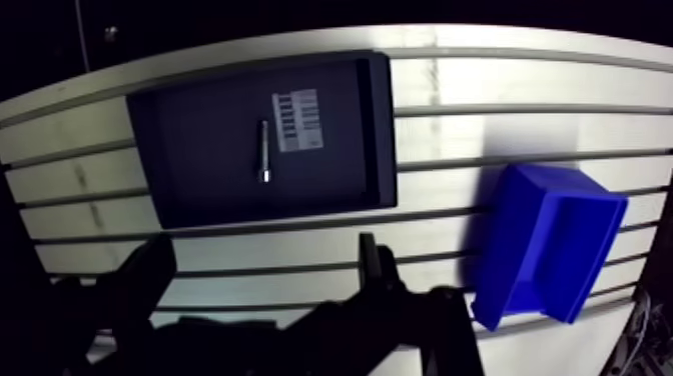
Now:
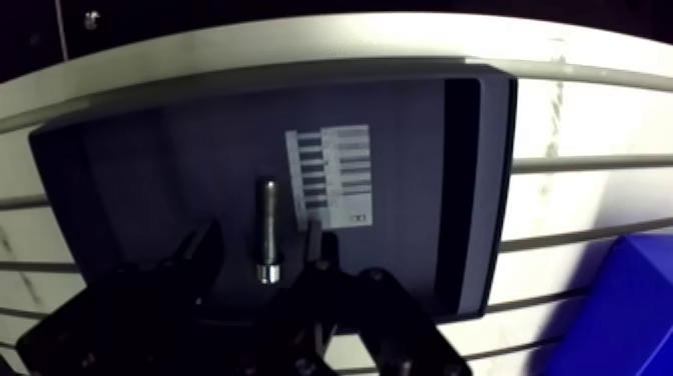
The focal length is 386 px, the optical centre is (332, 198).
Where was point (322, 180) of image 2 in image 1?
[292, 121]
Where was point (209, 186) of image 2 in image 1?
[230, 127]
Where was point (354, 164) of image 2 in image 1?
[309, 111]
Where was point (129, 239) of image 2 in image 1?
[178, 164]
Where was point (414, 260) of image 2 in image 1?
[351, 171]
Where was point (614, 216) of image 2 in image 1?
[498, 148]
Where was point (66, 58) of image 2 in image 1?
[144, 55]
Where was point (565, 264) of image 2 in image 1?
[467, 183]
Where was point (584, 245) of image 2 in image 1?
[479, 169]
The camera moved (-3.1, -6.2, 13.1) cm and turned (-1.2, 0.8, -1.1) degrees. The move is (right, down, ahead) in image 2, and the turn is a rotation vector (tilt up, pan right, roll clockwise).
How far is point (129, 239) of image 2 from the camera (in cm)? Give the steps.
In image 1: (178, 164)
Lens distortion: too large to triangulate
Depth by eye ~ 18.6 cm
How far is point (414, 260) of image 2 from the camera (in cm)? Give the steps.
In image 1: (351, 171)
Lens distortion: small
With the camera's turn undone = (351, 171) rotated by (1.2, -0.8, 1.1) degrees = (346, 163)
Shift in y = 163 - 260 = -97 px
Pixels from centre = 163 - 198 = -35 px
Depth = (focal length * move down - pixels from centre * move ahead) / shift = (386 * (-6.2) - (-35) * 13.1) / (-97) = (-2393.2 - (-458.5)) / (-97) = -1934.7 / (-97) = 19.9 cm
